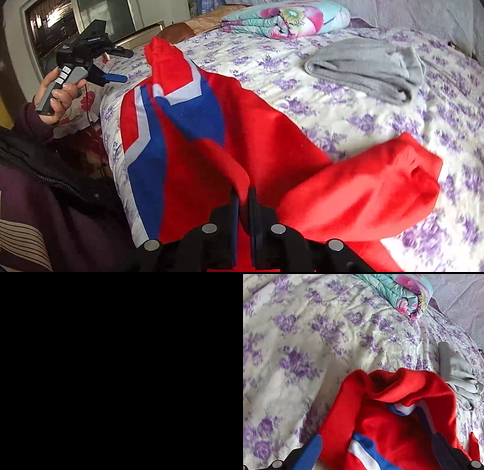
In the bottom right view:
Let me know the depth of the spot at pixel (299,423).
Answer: 14.2 cm
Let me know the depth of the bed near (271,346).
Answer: 16.8 cm
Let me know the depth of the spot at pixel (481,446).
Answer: 42.0 cm
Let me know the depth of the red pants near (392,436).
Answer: 17.2 cm
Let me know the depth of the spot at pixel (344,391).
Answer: 17.3 cm
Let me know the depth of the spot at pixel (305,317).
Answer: 23.0 cm
